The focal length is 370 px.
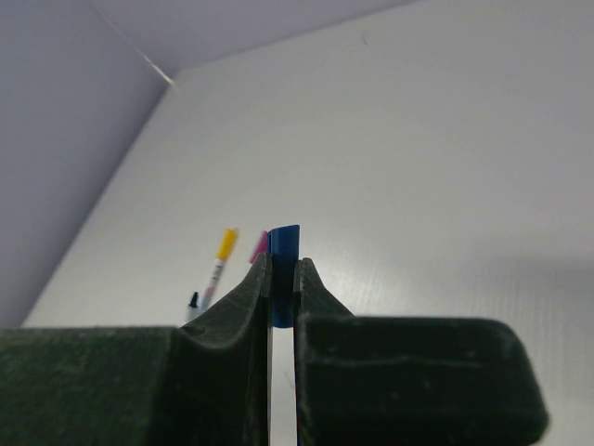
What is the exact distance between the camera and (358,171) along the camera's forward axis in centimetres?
40.9

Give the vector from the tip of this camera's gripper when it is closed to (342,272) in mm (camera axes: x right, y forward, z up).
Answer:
(40, 205, -34)

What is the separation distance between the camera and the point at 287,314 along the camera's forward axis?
0.454 feet

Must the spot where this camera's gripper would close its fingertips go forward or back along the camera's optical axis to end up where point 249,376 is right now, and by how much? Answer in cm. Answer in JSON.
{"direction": "back", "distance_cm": 7.2}

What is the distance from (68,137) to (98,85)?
5.02 inches

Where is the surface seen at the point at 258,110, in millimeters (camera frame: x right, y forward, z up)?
(-72, 576, 174)

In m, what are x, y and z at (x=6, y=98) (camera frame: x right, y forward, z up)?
(-0.506, 0.615, 0.206)

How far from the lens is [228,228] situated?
455mm

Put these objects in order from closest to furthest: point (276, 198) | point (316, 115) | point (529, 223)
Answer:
point (529, 223), point (276, 198), point (316, 115)

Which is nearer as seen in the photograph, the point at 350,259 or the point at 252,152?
the point at 350,259

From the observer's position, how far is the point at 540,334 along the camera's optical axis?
0.826ft

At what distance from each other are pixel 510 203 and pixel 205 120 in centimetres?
51.4

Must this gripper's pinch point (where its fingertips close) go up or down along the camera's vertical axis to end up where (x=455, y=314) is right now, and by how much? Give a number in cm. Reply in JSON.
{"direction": "down", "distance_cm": 5.7}

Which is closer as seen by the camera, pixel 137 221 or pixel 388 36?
pixel 388 36

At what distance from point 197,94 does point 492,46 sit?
0.527 metres

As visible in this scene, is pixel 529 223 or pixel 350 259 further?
pixel 350 259

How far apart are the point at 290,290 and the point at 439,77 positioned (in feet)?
1.235

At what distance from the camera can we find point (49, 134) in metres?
0.668

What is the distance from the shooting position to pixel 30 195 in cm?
64.7

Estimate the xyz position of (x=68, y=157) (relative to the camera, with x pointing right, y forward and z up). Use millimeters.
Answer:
(-454, 695, 121)

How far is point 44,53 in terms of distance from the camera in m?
0.656

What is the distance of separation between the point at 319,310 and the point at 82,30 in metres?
0.854

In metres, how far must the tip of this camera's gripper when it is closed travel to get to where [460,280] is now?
0.199

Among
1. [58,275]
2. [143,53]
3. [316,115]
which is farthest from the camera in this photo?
[143,53]

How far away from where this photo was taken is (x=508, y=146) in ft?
1.097

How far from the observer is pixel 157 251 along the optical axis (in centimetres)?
52.1

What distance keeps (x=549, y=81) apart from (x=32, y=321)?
0.792 metres
